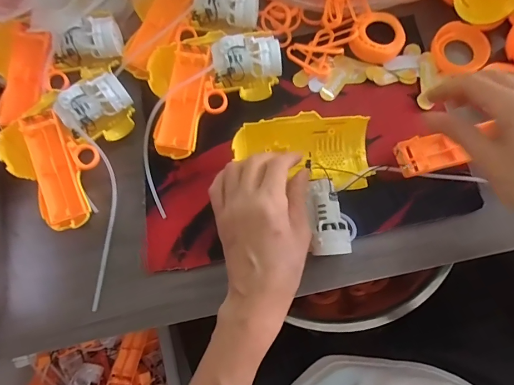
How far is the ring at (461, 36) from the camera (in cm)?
38.1
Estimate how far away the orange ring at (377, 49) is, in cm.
38.1
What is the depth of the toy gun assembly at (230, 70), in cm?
35.7
